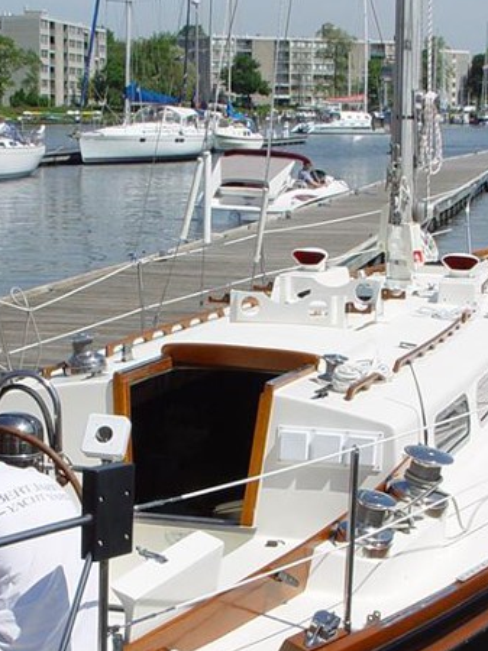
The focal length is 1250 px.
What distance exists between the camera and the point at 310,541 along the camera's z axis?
5.93m

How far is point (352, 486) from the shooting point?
5008 mm

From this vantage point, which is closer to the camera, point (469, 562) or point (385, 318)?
point (469, 562)

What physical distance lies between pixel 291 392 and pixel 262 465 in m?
0.45

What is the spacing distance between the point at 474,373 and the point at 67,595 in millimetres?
3924

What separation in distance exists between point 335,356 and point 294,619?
6.55 feet

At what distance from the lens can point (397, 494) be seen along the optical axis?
631 cm

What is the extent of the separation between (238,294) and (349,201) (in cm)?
2603

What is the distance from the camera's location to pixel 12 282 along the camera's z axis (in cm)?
2502

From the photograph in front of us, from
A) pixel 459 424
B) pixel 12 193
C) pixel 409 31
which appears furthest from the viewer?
pixel 12 193

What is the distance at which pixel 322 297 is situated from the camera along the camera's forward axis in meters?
9.50

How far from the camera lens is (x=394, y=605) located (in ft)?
18.5

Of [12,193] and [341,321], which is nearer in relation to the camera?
[341,321]

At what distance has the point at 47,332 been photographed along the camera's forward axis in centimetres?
1431

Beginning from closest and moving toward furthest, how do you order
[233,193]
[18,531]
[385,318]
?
1. [18,531]
2. [385,318]
3. [233,193]

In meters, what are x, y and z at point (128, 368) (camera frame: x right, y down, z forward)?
(-0.66, 0.25, 7.14)

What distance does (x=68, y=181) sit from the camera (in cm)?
5342

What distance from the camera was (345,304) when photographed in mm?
8803

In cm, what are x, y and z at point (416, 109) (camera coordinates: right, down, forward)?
(156, -196, 1152)

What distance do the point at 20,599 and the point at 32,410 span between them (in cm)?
290

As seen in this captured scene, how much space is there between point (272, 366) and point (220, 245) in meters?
16.4

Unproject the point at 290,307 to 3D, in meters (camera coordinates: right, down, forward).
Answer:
(0.32, -0.12, 8.63)

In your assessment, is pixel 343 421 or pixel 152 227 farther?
pixel 152 227
